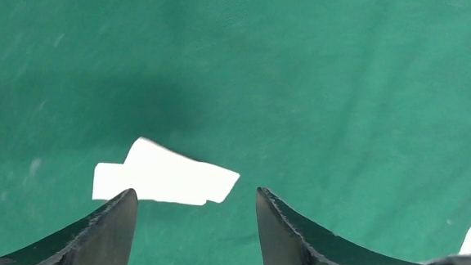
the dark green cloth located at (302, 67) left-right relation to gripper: right
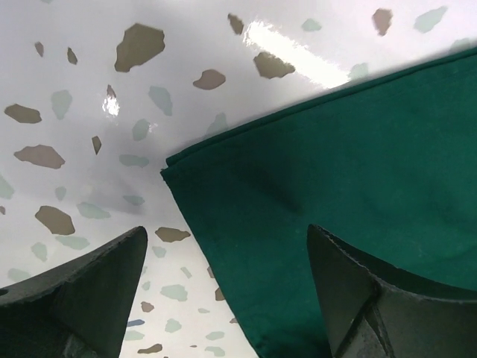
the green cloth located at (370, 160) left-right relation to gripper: right
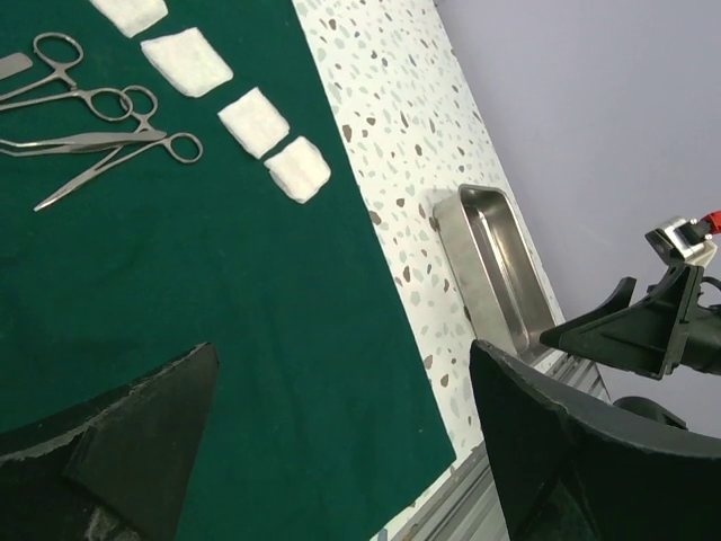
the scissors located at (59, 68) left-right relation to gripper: left
